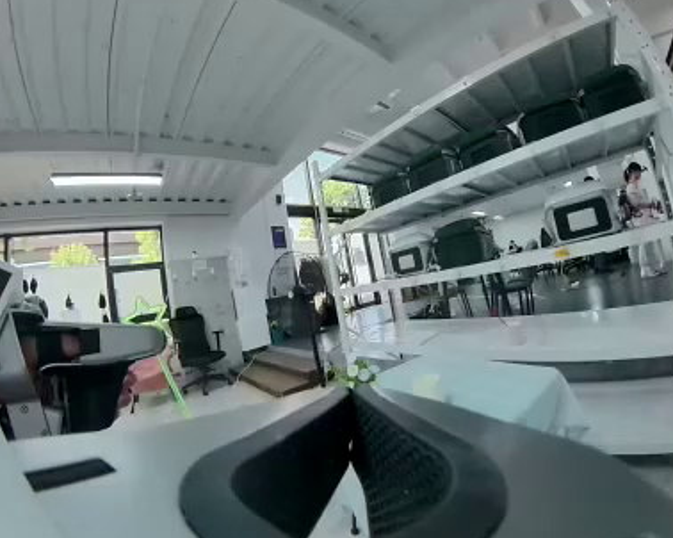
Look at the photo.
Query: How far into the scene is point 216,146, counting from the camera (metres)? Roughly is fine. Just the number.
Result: 2.9
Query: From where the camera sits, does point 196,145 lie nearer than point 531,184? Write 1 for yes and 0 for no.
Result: 0
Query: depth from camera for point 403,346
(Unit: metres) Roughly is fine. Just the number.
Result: 1.5
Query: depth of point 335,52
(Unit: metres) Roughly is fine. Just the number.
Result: 1.9
